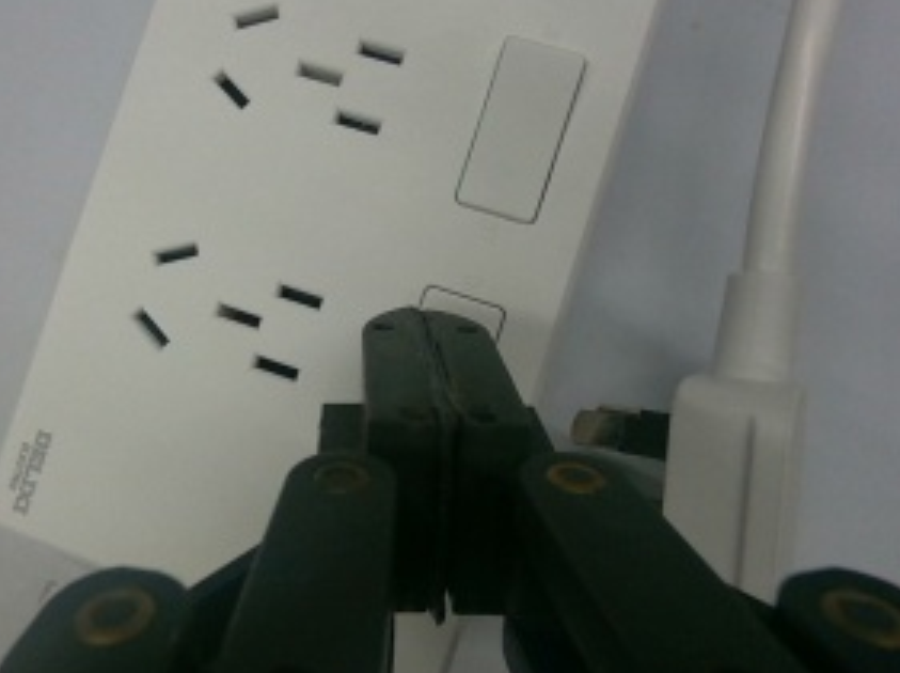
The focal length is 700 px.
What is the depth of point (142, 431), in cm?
12.0
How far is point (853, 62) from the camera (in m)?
0.132
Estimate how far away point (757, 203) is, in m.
0.112
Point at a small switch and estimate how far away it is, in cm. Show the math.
Position in the image: (539, 72)
Edge pixels: (494, 214), (547, 46)
Span in pixels = sqrt((547 - 494)^2 + (214 - 46)^2) = 176 px
True span: about 2.9 cm
Depth = focal length * true span / span in pixels = 700 * 2.9 / 176 = 11.5 cm
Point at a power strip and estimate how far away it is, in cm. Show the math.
Position in the image: (366, 132)
Edge pixels: (103, 159), (559, 311)
Span in pixels = sqrt((559 - 103)^2 + (311 - 159)^2) = 481 px
True span: about 8.3 cm
Depth = focal length * true span / span in pixels = 700 * 8.3 / 481 = 12.1 cm
